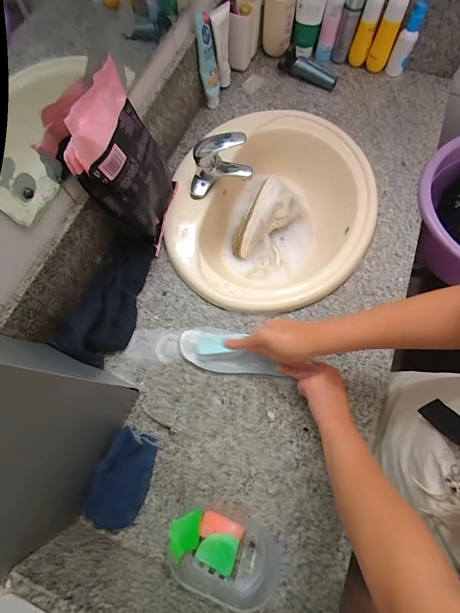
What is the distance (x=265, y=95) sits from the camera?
30.97 inches

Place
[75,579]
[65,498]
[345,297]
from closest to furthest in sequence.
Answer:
[75,579] < [65,498] < [345,297]

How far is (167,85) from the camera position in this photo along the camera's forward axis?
59.9cm

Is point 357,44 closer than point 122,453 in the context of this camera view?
No

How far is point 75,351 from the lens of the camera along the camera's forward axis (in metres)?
0.514

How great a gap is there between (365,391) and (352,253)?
28.2 cm

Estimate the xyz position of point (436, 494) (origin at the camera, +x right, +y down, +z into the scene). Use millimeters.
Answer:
(229, 209, 327)

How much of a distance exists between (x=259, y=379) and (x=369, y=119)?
704 millimetres

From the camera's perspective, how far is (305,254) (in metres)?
0.739

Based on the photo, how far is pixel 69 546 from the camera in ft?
1.336

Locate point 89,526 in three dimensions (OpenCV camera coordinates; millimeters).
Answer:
(-223, 350, 468)

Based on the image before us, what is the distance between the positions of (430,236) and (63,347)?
77.0 centimetres

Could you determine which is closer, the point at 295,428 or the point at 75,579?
the point at 75,579

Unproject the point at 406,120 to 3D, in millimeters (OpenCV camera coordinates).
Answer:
(443, -466, 736)

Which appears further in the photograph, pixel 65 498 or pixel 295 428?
pixel 295 428

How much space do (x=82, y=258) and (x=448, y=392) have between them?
0.634 metres

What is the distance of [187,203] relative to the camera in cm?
65.2

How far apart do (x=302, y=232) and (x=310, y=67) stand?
0.431 m

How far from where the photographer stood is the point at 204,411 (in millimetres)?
523

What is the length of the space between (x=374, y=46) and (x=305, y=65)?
173mm

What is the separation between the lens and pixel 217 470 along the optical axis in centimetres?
49.1

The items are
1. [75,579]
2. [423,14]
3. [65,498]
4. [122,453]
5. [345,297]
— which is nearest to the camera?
[75,579]

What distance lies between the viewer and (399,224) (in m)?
0.636
